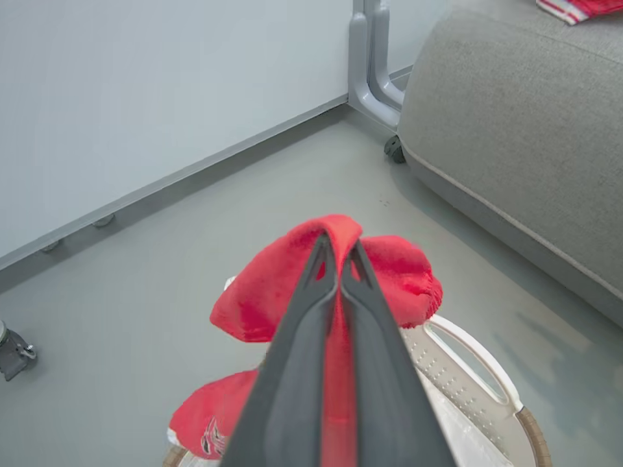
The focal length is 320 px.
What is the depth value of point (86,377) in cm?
45.7

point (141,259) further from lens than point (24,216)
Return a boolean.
true

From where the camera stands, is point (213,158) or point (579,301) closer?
point (579,301)

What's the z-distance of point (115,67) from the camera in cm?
45.1

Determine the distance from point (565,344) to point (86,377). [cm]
71.6

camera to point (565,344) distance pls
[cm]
43.5

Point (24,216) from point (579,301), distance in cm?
88.8

